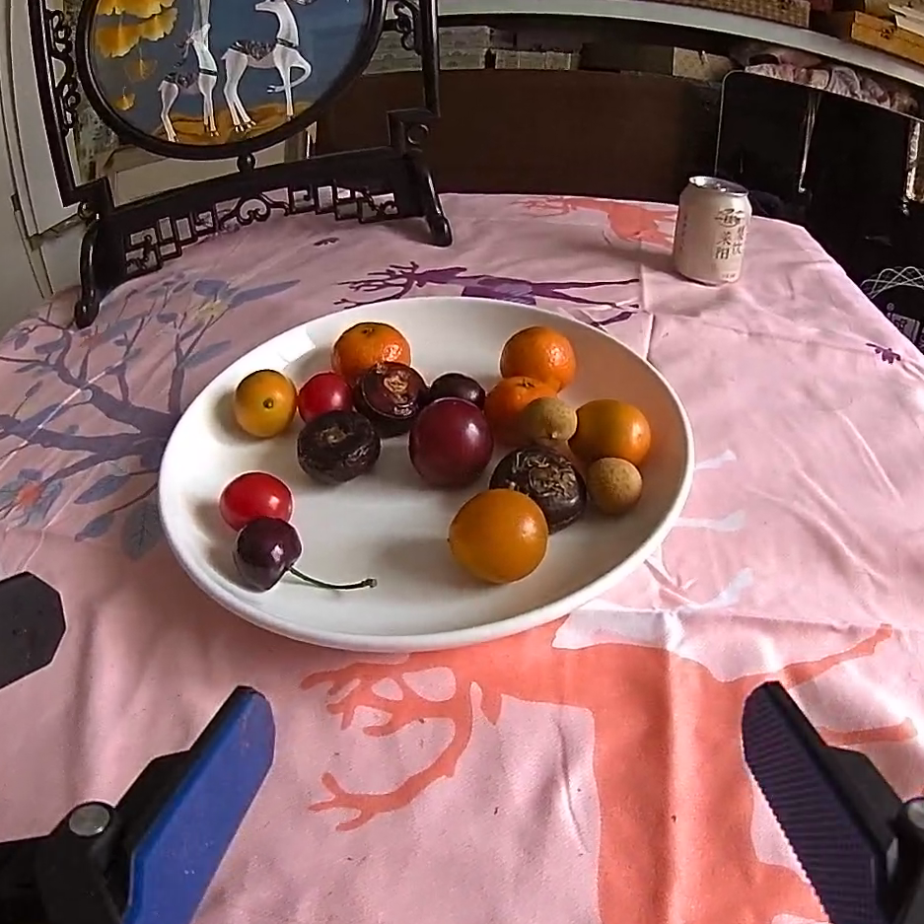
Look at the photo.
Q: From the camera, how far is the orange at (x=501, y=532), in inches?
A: Approx. 8.9 inches.
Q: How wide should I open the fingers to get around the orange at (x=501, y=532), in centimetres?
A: Approx. 3.7 centimetres.
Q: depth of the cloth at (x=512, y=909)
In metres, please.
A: Approx. 0.160 metres.
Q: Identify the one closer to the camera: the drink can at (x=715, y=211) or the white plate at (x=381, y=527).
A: The white plate.
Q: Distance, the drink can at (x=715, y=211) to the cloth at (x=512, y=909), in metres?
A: Approx. 0.501 metres.
